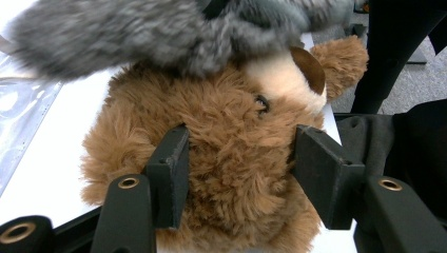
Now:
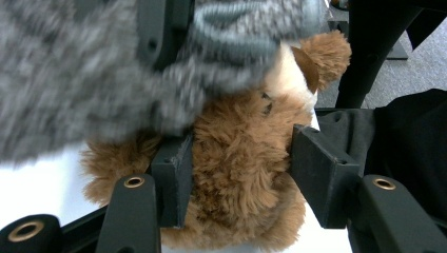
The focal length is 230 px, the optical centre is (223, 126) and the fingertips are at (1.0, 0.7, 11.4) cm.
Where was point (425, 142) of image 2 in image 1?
out of view
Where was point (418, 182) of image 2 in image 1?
[441, 192]
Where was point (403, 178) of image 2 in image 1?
[423, 186]
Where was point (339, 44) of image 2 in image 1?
[357, 49]
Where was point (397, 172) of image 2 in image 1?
[419, 180]
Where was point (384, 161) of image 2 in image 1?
[404, 169]
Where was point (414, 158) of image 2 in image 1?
[438, 167]
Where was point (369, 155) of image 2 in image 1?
[388, 162]
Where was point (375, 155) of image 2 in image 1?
[395, 163]
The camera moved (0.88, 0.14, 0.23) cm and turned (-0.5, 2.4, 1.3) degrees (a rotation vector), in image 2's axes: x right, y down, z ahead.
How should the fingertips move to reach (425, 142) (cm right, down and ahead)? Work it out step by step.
Match in image 1: out of view, so can't triangulate
Depth by eye ~ 24.3 cm
Right of the camera ~ 21.6 cm
Down from the camera ~ 1.7 cm
Offset = (right, down, depth) - fingertips = (21.6, 1.7, 24.3) - (1.0, 0.7, 11.4) = (20.6, 1.0, 12.9) cm
Between the fingers? no
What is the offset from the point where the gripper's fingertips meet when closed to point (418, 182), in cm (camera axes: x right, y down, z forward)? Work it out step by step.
Match in image 1: (441, 192)
Lens distortion: small
With the camera's turn undone = (441, 192) rotated by (0.5, -2.4, -1.3) degrees = (424, 183)
Shift in x = 424 - 418 = 6 px, too small to triangulate
Depth by eye ~ 22.7 cm
Right of the camera ~ 19.4 cm
Down from the camera ~ 5.6 cm
Offset = (right, down, depth) - fingertips = (19.4, 5.6, 22.7) - (1.0, 0.7, 11.4) = (18.4, 4.9, 11.3) cm
Between the fingers? no
